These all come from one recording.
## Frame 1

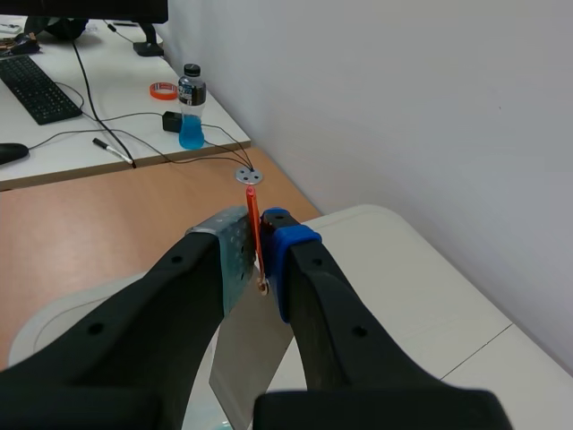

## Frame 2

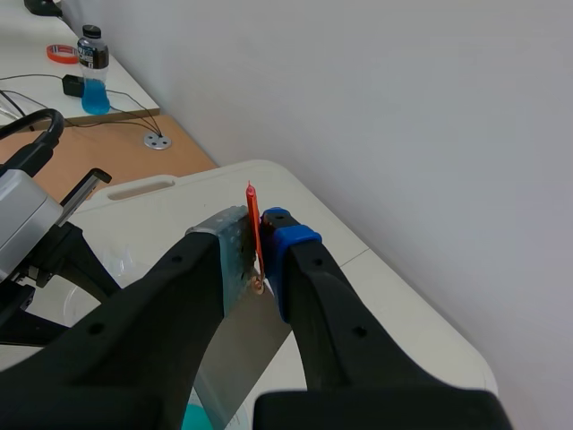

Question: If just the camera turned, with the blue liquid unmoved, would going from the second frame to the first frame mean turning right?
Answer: No.

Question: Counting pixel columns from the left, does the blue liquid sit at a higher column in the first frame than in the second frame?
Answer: Yes.

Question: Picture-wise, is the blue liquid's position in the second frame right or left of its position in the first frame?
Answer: Left.

